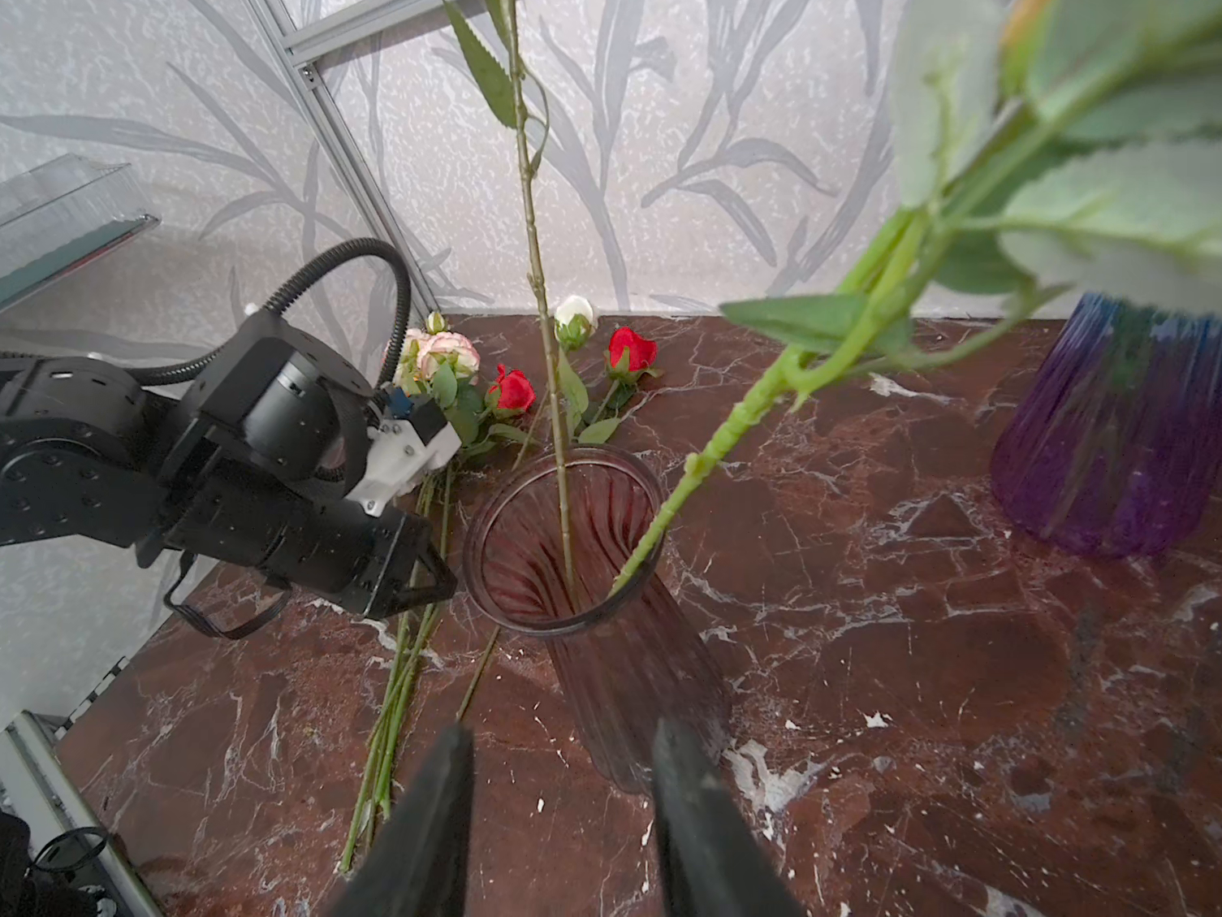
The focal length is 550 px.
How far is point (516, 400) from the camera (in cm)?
65.0
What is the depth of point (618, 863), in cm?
34.0
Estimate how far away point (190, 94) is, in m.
0.675
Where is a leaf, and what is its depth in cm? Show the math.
Position in the image: (1196, 228)
Opposite edges: (1175, 309), (1185, 142)
Apparent size = sqrt((1185 - 1175)**2 + (309 - 142)**2) = 167 px
True size ~ 1.7 cm
Depth = focal length * true size / apparent size = 550 * 1.7 / 167 = 5.6 cm
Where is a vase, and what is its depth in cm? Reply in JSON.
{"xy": [514, 569], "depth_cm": 27.4}
